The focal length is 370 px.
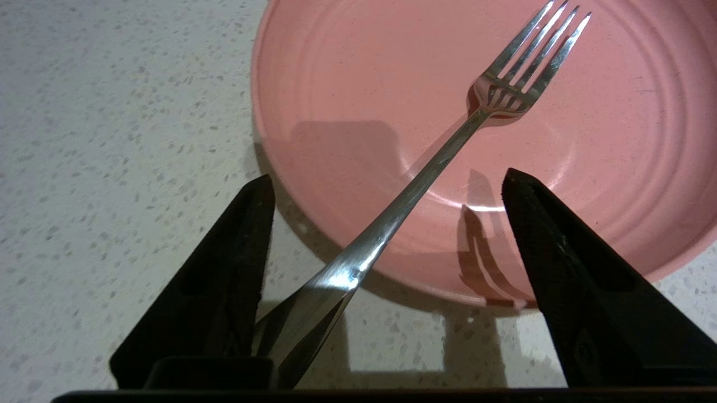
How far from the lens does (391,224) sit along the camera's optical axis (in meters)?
0.123

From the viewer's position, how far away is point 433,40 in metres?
0.159

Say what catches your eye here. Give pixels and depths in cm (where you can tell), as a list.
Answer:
- speckled desk (111, 140)
- pink plate (347, 73): 15.3 cm
- fork (425, 173)

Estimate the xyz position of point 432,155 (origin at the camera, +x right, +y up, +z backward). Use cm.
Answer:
(3.1, 2.1, -14.7)

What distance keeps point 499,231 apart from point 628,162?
63 mm

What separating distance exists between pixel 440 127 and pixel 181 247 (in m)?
0.113

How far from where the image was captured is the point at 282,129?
138 mm

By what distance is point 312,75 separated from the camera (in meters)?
0.149

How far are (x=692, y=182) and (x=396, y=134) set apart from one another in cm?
11.1

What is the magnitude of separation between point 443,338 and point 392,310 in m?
0.020

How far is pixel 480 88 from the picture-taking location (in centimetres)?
15.0

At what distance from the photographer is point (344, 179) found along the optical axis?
13.9 cm

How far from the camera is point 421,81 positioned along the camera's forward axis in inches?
6.10

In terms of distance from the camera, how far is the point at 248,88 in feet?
0.549

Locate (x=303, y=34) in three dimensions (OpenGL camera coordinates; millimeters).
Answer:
(-21, 71, -149)
